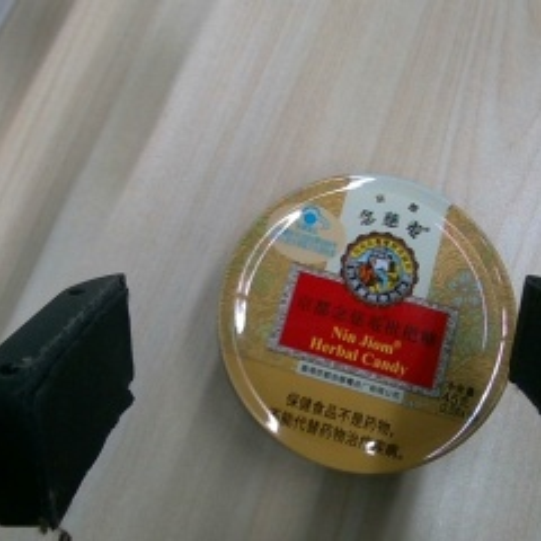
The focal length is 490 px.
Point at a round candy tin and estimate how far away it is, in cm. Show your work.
Location: (368, 303)
Edge pixels: (345, 470), (386, 178)
Size in the image = √((386 − 345)² + (470 − 178)²) = 295 px
Real size ≈ 6.9 cm
Distance = focal length × real size ÷ size in the image = 490 × 6.9 ÷ 295 = 11.5 cm
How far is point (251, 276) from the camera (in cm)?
11.7
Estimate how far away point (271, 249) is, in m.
0.118
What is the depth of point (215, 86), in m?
0.153
